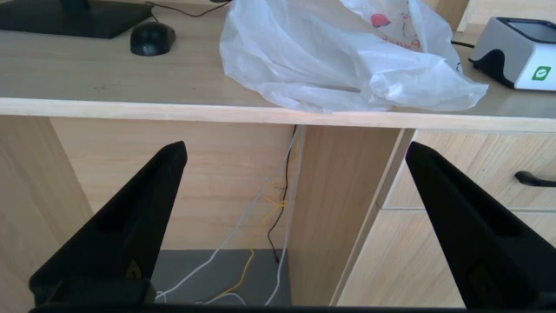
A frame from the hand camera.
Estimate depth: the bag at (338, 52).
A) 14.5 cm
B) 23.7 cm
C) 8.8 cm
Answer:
B
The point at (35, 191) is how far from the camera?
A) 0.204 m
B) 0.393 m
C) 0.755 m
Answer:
C
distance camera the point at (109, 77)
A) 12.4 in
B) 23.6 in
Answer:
A
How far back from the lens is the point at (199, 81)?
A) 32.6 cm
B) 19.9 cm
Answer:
A
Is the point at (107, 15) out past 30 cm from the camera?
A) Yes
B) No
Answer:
A
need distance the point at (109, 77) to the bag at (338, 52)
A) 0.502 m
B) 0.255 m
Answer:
B
